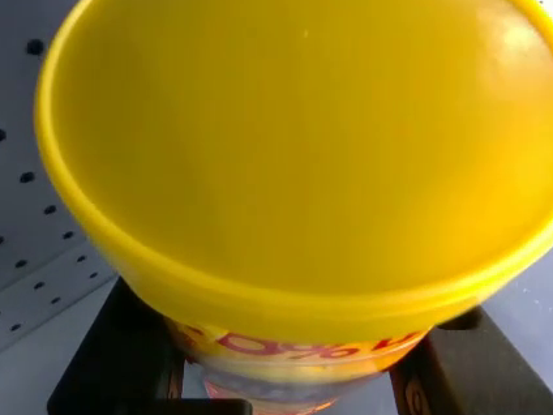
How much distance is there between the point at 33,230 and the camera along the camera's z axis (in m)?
0.20

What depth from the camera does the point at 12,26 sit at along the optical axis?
0.15 m

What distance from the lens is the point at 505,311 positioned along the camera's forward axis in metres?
0.27

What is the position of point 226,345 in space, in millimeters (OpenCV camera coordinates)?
(-7, 20, 61)

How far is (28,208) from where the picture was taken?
0.650 feet

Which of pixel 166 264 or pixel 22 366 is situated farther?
pixel 22 366

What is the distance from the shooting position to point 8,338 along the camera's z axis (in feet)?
0.79

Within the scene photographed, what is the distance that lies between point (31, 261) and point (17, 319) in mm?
46

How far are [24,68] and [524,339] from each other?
0.29m

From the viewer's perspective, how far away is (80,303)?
25.7 centimetres

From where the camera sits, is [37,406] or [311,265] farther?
[37,406]

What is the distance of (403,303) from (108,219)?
37mm

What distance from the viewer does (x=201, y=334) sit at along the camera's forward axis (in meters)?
0.06

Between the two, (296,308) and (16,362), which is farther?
(16,362)

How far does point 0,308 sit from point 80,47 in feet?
0.71

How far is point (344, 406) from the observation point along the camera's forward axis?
232mm

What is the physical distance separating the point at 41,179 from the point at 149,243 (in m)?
0.17

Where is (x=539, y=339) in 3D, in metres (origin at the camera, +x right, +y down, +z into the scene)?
(0.155, 0.078, 0.259)

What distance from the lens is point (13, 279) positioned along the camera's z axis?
0.709 ft

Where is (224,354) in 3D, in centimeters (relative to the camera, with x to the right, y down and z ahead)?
(-0.8, 2.3, 6.5)

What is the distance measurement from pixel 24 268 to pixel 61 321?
50 millimetres
